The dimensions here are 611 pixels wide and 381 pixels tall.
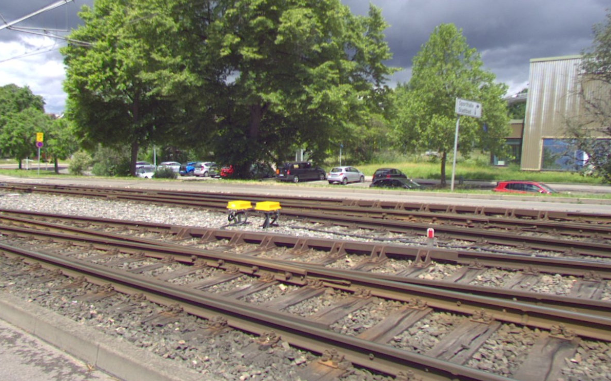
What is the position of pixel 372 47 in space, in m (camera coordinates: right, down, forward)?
(3.29, -6.89, 25.05)

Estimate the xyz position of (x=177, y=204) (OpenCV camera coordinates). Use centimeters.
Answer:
(-337, 35, 1337)

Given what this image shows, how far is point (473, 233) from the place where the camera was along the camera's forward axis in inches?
314

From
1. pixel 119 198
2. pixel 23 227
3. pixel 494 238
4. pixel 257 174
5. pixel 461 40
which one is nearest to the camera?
pixel 494 238

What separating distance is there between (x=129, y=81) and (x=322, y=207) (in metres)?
20.2

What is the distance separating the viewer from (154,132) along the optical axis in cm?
3194

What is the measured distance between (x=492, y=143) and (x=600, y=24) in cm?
1799

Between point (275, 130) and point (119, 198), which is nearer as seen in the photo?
point (119, 198)

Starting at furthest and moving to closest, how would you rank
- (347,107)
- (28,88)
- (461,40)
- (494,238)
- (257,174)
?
(28,88), (461,40), (257,174), (347,107), (494,238)

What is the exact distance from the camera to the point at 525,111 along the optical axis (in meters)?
47.2

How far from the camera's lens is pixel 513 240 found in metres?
7.66

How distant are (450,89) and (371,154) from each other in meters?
23.3

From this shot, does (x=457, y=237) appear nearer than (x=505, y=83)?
Yes

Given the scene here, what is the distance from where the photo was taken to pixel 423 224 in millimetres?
8580

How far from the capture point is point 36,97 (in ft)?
241

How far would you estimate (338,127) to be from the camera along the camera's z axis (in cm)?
2400

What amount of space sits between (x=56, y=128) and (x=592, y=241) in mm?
59268

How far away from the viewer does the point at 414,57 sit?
38.7 metres

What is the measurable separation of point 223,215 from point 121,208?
3563 mm

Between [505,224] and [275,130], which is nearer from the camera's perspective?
[505,224]

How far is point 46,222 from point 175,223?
3125mm

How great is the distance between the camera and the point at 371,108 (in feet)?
89.1

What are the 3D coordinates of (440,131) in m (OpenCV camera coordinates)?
(9.34, -4.00, 35.85)
